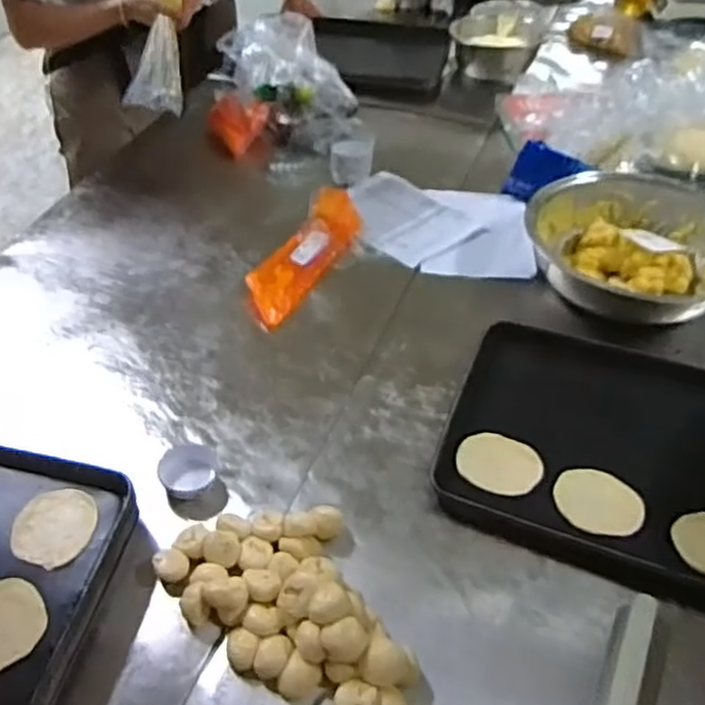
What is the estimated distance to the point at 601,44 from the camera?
204.4cm

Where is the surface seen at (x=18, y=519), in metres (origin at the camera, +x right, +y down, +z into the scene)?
(-0.432, 0.216, 0.843)

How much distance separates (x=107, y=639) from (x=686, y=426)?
2.696 feet

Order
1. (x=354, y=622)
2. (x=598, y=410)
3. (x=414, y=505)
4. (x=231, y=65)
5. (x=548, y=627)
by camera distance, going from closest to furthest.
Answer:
(x=354, y=622) < (x=548, y=627) < (x=414, y=505) < (x=598, y=410) < (x=231, y=65)

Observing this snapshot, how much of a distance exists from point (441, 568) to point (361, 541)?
0.345 ft

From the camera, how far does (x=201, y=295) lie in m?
1.253

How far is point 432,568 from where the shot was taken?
91.2 cm

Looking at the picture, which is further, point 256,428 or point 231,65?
point 231,65

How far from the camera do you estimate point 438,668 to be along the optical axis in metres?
0.820

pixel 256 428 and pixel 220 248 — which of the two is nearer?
pixel 256 428

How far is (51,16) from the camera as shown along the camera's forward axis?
53.19 inches

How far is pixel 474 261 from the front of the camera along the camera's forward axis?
4.500 ft

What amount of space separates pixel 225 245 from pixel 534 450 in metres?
0.683

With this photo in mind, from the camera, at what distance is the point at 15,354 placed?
3.639ft

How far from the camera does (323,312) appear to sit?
1248 millimetres

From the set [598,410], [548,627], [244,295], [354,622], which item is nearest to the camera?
[354,622]

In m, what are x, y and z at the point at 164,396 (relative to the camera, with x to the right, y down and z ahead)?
(-0.299, 0.070, 1.073)

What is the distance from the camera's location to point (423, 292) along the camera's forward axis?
1304 millimetres

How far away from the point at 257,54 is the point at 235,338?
2.640ft

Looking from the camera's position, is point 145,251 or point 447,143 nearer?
point 145,251

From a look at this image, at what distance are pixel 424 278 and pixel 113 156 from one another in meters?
0.821

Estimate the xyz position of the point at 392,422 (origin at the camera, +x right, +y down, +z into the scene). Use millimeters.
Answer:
(54, 108, 1078)

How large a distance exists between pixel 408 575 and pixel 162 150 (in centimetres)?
126.9
